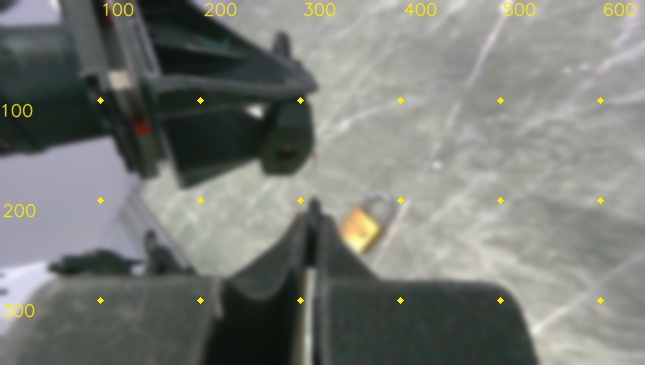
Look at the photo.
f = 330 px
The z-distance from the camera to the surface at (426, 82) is 12.9 inches.
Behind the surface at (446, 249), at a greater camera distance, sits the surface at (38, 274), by 2.3 inches.
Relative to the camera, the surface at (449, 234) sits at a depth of 10.7 inches.
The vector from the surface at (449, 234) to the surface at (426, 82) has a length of 6.0 inches.
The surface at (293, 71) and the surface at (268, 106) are 0.9 inches apart.
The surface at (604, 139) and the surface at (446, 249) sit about 5.3 inches from each other.
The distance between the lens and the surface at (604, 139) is 9.0 inches.
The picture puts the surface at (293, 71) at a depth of 6.9 inches.
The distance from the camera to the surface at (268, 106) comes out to 6.9 inches.
